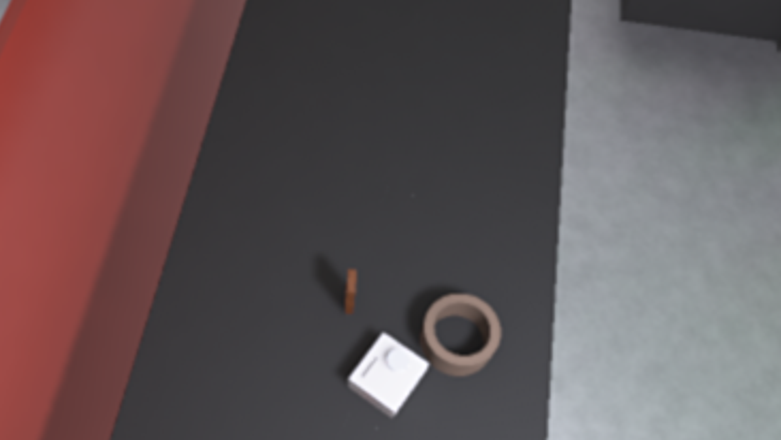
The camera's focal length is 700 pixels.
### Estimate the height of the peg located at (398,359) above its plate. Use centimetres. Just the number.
1.1

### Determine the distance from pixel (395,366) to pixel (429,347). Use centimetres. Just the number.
5.4

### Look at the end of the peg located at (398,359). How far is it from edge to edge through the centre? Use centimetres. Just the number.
2.9

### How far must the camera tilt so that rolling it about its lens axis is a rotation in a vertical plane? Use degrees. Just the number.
61

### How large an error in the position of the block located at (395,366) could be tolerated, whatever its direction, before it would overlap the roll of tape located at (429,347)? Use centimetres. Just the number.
1.4

